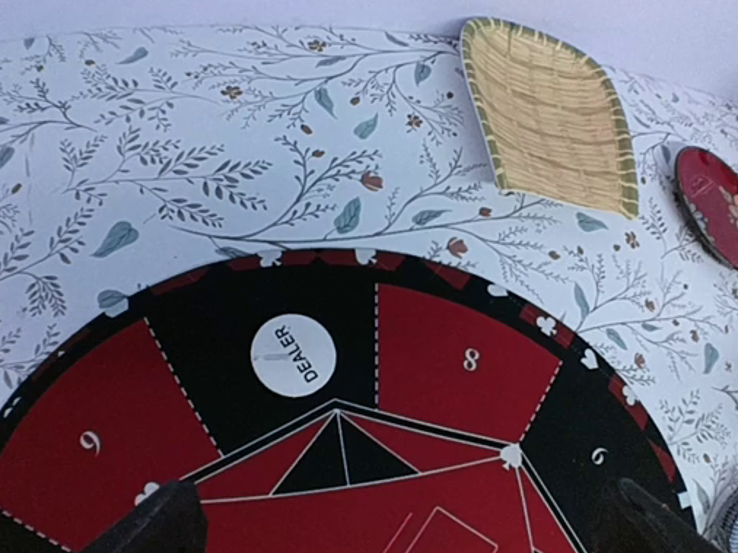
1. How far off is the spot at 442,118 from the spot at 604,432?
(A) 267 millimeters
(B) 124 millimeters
(A) 267 millimeters
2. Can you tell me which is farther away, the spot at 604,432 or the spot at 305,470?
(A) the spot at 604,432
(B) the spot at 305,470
(A) the spot at 604,432
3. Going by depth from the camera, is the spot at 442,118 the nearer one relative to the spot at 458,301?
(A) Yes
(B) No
(B) No
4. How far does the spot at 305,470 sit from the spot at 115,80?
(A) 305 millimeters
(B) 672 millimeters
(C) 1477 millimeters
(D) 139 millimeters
(A) 305 millimeters
